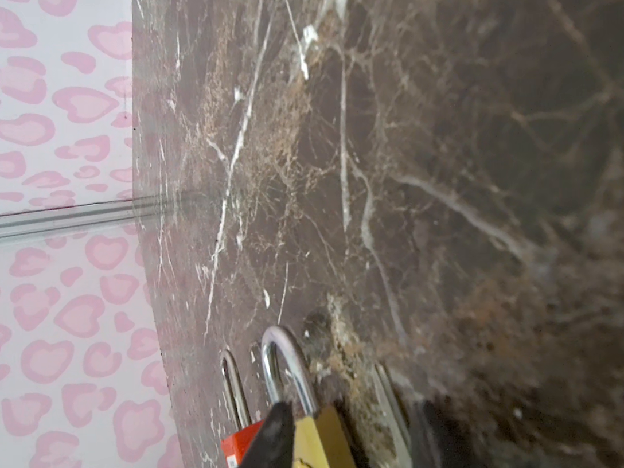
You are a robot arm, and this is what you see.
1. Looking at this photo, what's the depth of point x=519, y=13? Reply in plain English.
Somewhere near 58 mm.
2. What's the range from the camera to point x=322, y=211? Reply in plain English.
Looks like 127 mm.
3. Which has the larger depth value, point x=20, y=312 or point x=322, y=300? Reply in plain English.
That's point x=20, y=312.
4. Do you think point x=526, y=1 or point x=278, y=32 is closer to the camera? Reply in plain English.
Point x=526, y=1, it seems.
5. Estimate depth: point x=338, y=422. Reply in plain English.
130 mm.
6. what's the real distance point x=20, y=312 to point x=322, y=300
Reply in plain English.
roughly 782 mm
